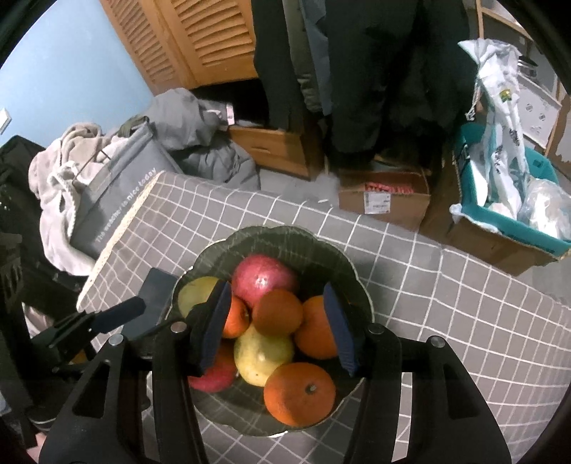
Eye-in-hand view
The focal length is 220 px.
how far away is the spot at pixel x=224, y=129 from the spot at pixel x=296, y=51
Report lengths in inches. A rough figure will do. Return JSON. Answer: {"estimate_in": 21}
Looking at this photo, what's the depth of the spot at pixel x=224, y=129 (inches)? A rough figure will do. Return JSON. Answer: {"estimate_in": 31}
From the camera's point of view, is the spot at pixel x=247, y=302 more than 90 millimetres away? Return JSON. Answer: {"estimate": true}
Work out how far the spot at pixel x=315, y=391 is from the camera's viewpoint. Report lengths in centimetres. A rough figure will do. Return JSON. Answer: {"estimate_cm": 14}
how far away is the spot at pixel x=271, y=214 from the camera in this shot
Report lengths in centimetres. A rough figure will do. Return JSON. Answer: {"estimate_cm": 32}
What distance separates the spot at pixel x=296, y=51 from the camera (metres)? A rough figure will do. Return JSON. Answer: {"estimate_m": 0.32}
